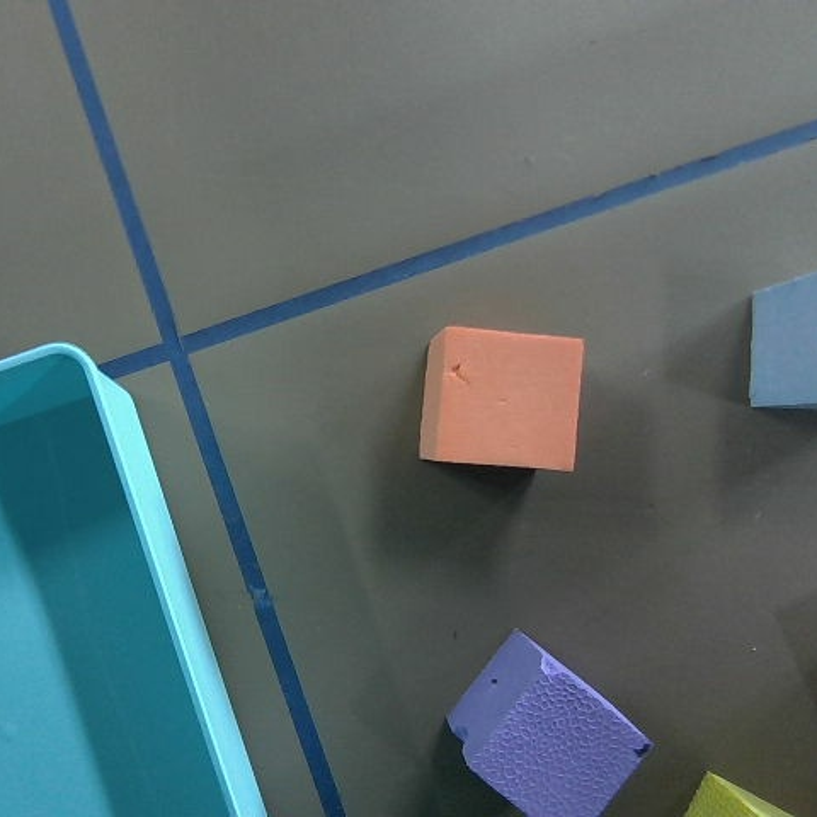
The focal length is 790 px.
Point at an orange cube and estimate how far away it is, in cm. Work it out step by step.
Position in the image: (502, 390)
Opposite edges: (496, 464), (507, 333)
Size in the image = √((507 - 496)² + (464 - 333)²) = 131 px
Physical size ≈ 5.8 cm
Distance = focal length × physical size / size in the image = 790 × 5.8 / 131 = 35.0 cm
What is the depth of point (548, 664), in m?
0.354
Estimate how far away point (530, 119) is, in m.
0.416
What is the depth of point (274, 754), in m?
0.404
